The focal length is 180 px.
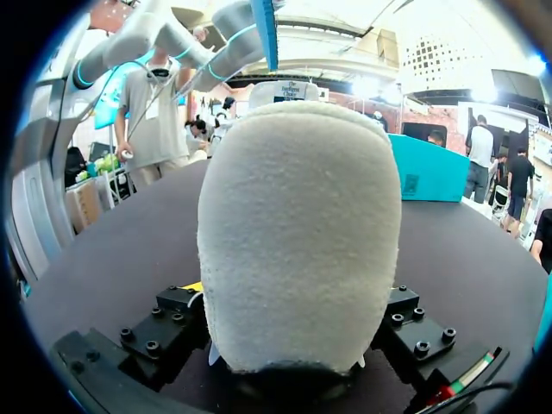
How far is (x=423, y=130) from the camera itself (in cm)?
397.8

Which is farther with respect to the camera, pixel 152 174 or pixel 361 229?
pixel 152 174

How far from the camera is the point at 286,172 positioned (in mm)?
45

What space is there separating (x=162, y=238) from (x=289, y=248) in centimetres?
22.4

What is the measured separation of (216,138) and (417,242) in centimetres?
320.1

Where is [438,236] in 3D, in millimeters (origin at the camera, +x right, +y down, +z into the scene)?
(233, 38, 209)

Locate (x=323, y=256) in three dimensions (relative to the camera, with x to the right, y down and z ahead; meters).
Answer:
(0.009, 0.011, 0.044)

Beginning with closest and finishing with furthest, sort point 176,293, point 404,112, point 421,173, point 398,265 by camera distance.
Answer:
point 176,293, point 398,265, point 421,173, point 404,112

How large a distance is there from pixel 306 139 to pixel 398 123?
6729 millimetres

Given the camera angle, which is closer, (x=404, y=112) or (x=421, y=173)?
(x=421, y=173)

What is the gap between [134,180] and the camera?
703mm

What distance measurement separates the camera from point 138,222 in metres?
0.22

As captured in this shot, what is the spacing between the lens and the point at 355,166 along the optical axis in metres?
0.04

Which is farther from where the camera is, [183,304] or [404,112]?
[404,112]

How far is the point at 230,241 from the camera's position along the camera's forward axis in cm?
4.7

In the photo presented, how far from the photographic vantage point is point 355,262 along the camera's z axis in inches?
1.76

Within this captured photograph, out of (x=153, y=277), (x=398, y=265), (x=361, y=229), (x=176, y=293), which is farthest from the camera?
(x=398, y=265)

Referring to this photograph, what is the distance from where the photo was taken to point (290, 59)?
4545 mm

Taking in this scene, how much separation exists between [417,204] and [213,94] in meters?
6.05

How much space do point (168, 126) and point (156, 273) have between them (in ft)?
2.99

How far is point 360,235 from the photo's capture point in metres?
0.04

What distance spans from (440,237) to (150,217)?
46.9 cm

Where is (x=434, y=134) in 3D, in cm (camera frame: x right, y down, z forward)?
(155.8, -82.7, 134.4)
